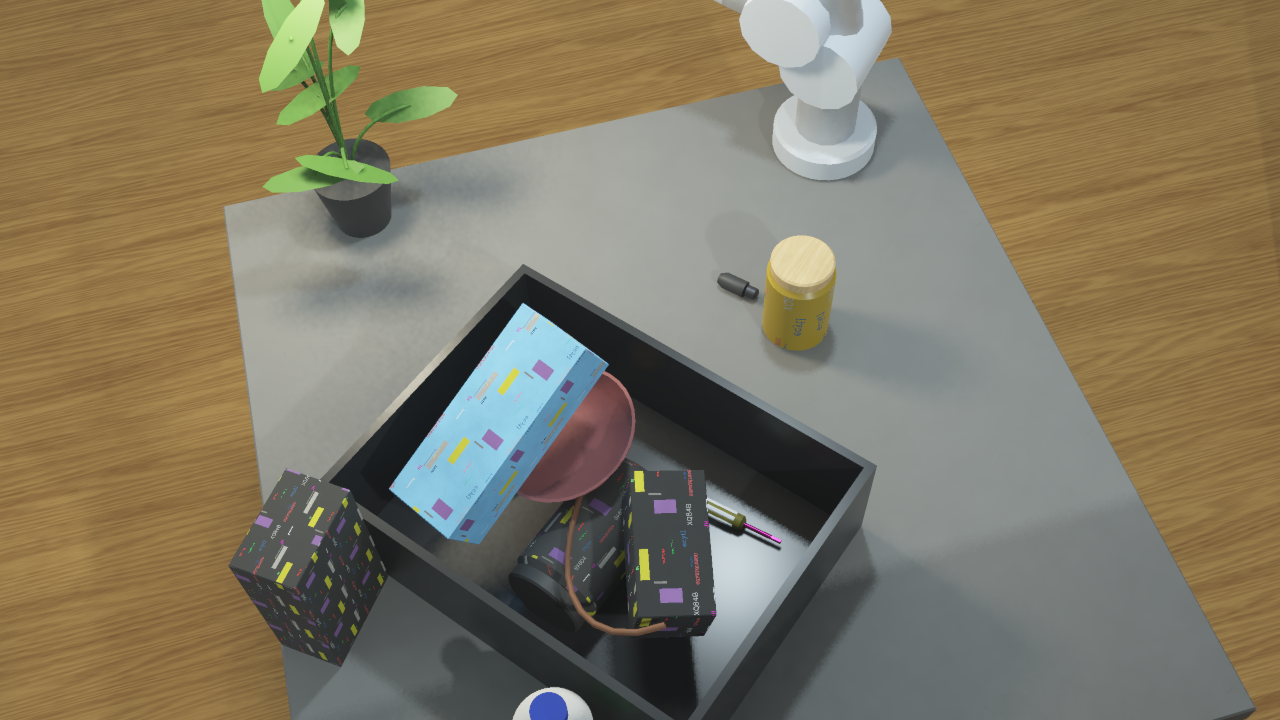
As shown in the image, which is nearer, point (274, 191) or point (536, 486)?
point (536, 486)

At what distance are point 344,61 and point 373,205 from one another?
120.9 centimetres

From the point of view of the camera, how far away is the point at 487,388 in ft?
3.757

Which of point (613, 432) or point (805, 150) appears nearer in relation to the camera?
point (613, 432)

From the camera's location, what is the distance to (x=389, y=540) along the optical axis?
1156 mm

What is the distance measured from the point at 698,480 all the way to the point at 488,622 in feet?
0.730

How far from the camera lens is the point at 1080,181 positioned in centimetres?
232.8

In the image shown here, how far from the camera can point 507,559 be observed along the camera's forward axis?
4.129 feet

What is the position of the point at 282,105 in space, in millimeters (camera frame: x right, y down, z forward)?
(-671, -478, 2480)

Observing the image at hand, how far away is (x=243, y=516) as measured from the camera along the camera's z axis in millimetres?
2005

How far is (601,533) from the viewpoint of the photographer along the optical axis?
117.9cm

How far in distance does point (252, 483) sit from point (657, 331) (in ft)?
2.987

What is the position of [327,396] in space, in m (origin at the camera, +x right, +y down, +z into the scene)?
(-0.324, 0.038, 1.369)

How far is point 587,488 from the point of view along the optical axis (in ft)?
3.889

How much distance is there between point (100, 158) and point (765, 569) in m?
1.707

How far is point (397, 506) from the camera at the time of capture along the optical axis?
1293 millimetres

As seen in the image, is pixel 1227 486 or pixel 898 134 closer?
pixel 898 134
